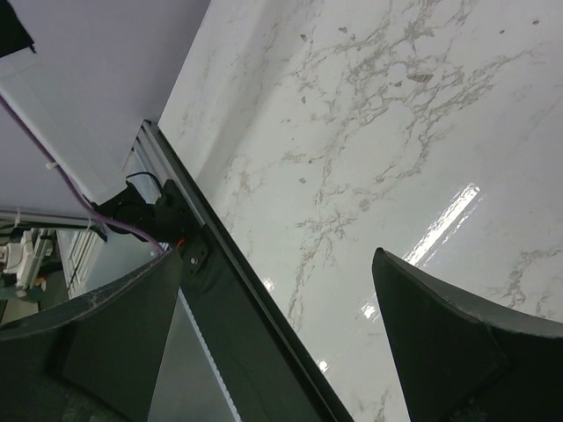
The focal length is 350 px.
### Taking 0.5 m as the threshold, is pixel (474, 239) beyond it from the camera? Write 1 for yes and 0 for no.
0

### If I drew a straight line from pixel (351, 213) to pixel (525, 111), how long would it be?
0.174 m.

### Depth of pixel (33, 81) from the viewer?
0.374 m.

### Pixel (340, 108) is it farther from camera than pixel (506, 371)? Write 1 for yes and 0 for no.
1

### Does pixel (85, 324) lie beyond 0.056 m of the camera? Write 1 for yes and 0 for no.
1

